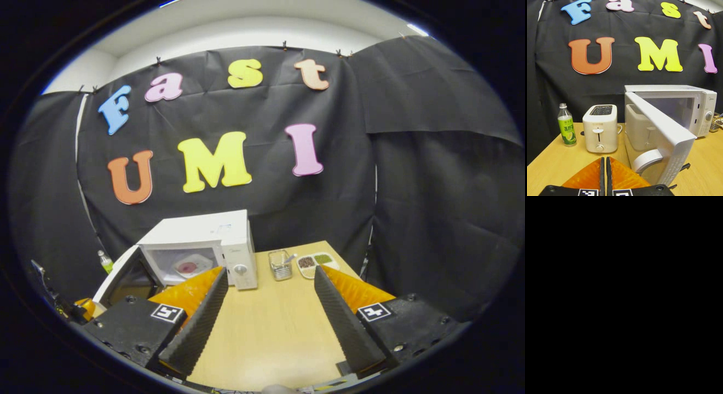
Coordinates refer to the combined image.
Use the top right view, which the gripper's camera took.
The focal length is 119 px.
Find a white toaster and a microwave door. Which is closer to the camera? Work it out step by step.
White toaster: at (600, 128), depth ≈ 38.4 cm
Microwave door: at (665, 137), depth ≈ 11.5 cm
Comparison: 11.5 < 38.4
Answer: microwave door
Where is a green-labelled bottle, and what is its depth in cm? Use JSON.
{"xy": [566, 125], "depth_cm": 43.6}
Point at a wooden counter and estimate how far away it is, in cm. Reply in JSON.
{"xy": [546, 171], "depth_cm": 29.8}
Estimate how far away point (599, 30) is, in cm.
65.6
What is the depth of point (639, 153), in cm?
22.6
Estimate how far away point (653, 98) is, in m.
0.395
